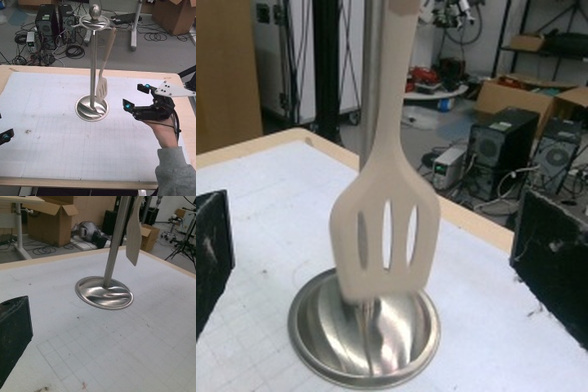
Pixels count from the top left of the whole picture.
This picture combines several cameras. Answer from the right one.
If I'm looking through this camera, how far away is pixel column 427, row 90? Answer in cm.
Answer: That's 284.0 centimetres.
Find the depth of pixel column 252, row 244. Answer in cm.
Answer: Pixel column 252, row 244 sits about 42.7 centimetres away.
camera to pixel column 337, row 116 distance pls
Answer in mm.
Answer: 1551 millimetres, roughly.
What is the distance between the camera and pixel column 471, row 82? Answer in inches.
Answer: 122.4 inches from the camera.
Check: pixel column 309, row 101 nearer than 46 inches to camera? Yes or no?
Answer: No.
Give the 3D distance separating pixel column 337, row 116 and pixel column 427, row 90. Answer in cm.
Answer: About 146.3 centimetres, straight-line.
